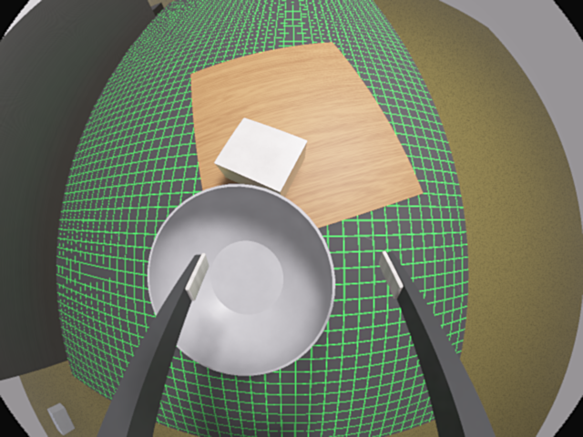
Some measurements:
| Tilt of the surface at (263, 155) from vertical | 90° |
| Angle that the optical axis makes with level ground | 79° |
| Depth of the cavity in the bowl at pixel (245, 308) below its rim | 2.3 inches |
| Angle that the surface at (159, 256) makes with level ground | 80° |
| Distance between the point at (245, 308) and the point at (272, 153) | 6.5 inches |
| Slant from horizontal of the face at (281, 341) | 55° |
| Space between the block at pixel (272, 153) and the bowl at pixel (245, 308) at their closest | 0.4 inches |
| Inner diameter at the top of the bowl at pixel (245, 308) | 6.4 inches |
